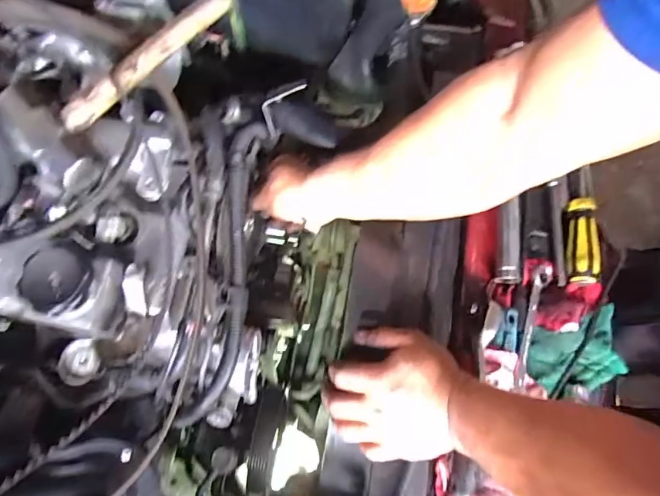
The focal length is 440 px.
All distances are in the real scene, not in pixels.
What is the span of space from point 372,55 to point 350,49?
33mm

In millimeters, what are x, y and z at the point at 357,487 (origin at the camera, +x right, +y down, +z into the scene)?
(30, 263, 481)

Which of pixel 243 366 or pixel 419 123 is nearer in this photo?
pixel 419 123

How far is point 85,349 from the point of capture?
408 millimetres

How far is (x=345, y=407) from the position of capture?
0.414 metres

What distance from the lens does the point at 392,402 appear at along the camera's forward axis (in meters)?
0.401

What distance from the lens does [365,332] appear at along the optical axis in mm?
447

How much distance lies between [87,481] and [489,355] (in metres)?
0.404

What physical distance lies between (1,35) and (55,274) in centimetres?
31.3

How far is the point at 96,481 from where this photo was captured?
0.377m

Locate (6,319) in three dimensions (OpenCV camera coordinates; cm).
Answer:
(-32.5, 7.2, 42.5)

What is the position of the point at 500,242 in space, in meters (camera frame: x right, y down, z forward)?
(0.192, -0.005, 0.518)

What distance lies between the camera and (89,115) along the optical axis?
430 millimetres

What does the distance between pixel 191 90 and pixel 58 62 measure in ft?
0.528

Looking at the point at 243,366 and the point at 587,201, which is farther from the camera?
the point at 587,201

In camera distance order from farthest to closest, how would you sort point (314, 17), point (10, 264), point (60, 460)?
point (314, 17) → point (10, 264) → point (60, 460)

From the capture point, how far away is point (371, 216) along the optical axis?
477 mm

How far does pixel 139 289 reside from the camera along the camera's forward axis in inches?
17.50

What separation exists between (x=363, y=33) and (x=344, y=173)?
0.879 ft

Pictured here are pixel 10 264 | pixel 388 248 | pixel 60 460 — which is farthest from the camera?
pixel 388 248

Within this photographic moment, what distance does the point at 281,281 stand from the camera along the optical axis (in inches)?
31.73

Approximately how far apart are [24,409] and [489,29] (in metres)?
0.761

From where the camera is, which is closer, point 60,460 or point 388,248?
point 60,460
